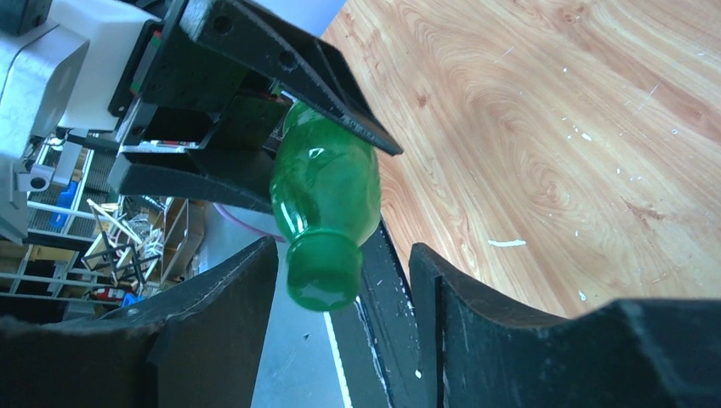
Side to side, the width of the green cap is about 28 mm.
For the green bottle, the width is 54 mm.
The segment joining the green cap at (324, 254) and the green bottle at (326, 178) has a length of 39 mm.
